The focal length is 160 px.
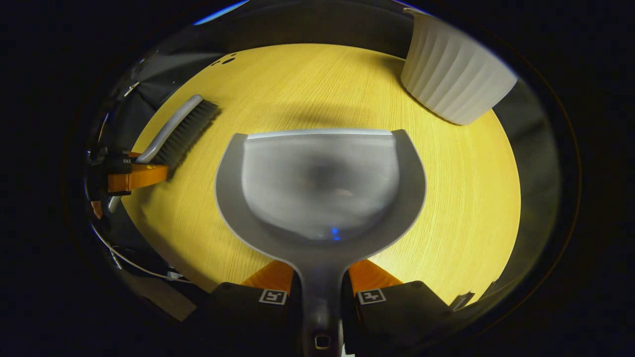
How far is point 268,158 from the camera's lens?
6.77 inches

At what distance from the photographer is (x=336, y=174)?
0.541ft

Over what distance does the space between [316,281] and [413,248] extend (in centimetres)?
12.6

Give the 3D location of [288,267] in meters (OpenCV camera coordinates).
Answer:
(-0.023, 0.074, 0.105)

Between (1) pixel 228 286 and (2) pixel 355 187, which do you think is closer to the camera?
(1) pixel 228 286

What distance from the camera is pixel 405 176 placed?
149 mm

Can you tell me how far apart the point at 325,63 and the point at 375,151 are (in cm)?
25.4

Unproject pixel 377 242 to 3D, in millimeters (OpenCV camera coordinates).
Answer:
(49, 56, 116)

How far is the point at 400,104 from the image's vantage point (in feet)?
0.665

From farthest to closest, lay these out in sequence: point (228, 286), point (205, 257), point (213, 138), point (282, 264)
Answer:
1. point (213, 138)
2. point (205, 257)
3. point (282, 264)
4. point (228, 286)

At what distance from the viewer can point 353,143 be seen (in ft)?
0.557

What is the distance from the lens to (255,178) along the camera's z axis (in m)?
0.166

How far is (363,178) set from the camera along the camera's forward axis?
0.162 m

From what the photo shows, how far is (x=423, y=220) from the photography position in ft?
0.504

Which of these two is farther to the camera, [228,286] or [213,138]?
[213,138]

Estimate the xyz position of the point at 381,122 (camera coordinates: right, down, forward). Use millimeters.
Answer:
(87, -94, 193)

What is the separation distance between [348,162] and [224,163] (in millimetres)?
131

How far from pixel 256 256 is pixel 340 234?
9.8cm

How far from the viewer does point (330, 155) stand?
0.555 ft

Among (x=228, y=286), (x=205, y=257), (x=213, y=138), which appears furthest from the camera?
(x=213, y=138)

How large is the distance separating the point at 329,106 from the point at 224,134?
0.160 m

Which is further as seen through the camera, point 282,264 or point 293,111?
point 293,111

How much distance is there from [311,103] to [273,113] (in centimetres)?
5.7
